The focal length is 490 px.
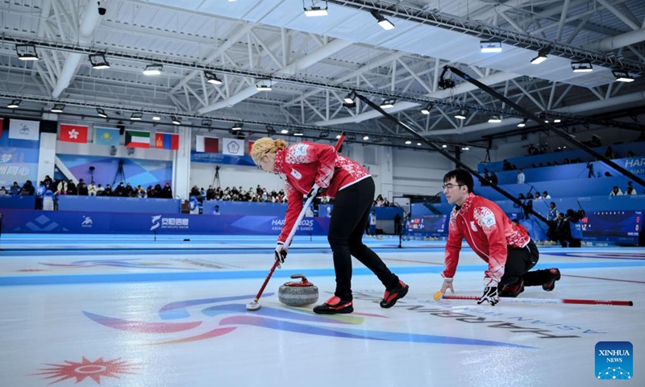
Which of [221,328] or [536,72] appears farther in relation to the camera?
[536,72]

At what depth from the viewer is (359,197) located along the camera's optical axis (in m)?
3.06

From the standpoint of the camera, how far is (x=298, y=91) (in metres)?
24.1

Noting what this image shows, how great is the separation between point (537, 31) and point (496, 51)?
3096 millimetres

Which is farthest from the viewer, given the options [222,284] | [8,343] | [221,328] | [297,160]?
[222,284]

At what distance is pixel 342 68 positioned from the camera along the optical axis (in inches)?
771

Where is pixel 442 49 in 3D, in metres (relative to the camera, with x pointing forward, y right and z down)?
(12.08, 2.95, -3.55)

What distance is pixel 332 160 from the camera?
2.97m

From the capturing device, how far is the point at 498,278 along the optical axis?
3225 millimetres

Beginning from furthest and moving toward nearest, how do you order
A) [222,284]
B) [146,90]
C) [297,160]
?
[146,90] → [222,284] → [297,160]

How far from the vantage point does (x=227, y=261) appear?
651 cm

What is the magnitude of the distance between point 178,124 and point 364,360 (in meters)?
21.9

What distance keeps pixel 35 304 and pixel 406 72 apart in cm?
1902

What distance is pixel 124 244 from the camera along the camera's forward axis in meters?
10.1

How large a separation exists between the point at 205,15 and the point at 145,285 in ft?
39.8

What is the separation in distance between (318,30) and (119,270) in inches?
303

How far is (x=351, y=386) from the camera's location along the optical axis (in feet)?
4.96

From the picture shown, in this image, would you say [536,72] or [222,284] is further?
[536,72]

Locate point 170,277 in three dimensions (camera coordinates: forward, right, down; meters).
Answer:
(4.56, -1.42, 0.78)

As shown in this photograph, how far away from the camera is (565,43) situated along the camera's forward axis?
1221cm

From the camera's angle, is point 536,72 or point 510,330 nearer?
point 510,330

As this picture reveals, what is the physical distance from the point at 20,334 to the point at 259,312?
1.20 meters

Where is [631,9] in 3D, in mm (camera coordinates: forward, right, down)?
(14688, 9269, -5523)
